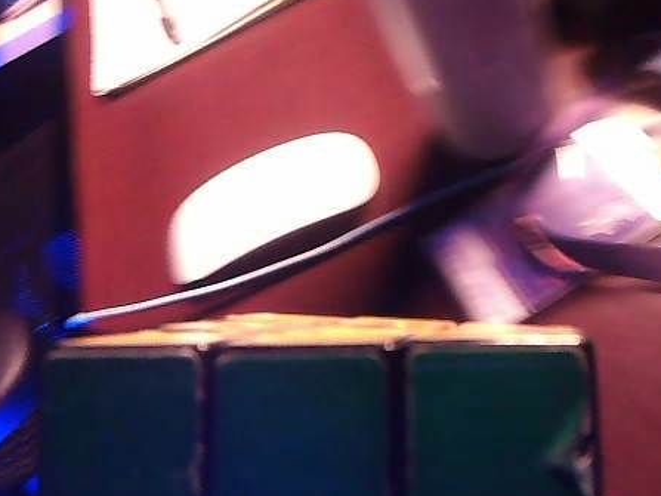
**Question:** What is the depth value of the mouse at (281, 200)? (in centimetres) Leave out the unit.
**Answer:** 34.3

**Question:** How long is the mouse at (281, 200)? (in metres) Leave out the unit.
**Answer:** 0.126

